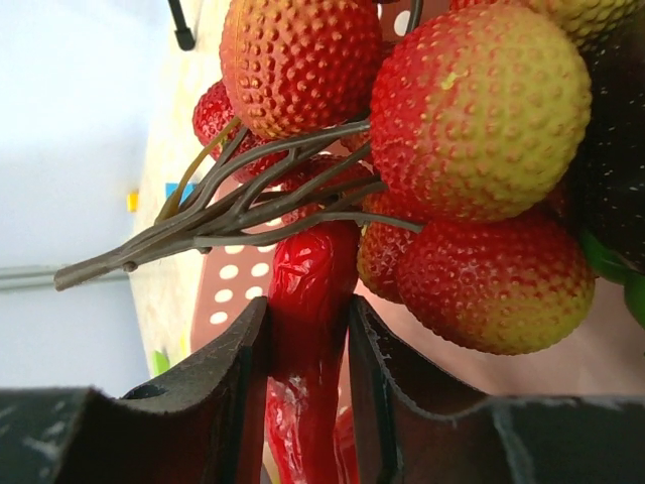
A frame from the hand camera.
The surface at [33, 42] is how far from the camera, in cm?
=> 48.8cm
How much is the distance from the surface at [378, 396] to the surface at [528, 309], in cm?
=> 3.8cm
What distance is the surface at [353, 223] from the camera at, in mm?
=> 122mm
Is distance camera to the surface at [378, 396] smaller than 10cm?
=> yes
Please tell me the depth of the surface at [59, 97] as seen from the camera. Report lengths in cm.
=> 54.8cm
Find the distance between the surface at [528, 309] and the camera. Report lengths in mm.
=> 86mm
